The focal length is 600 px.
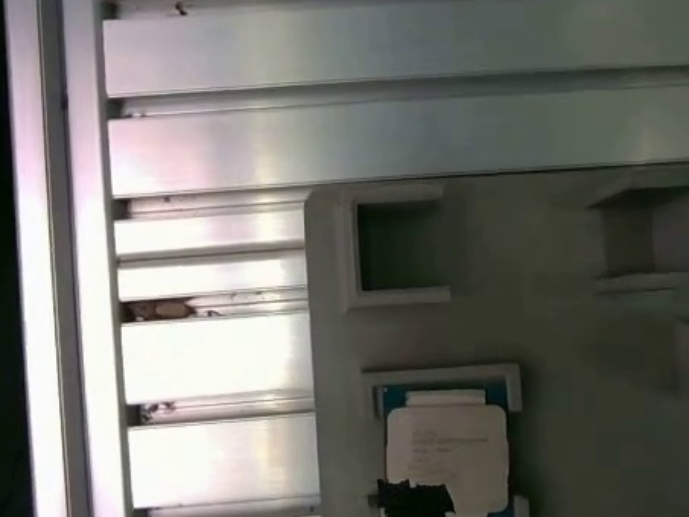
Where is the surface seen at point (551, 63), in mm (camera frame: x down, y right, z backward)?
(-79, 84, -240)

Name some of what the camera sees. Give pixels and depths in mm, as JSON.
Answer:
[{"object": "cpu", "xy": [444, 458], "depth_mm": 209}]

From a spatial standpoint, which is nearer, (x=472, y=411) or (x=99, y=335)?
(x=472, y=411)

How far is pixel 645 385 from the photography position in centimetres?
22.4

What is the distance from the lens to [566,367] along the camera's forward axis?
0.739 ft

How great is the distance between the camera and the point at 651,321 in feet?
0.74

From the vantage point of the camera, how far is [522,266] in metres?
0.23

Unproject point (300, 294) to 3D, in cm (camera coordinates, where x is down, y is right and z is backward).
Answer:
(1.4, -1.7, -23.6)

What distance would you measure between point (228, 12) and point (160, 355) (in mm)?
138

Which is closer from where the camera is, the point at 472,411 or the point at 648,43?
the point at 472,411

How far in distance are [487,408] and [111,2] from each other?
0.21m

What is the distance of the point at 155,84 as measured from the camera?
9.53 inches

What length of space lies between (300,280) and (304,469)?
73mm

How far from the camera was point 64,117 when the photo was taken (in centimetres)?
24.3

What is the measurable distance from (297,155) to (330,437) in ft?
0.36

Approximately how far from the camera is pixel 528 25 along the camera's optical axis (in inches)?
9.50

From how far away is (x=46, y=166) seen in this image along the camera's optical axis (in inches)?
9.45
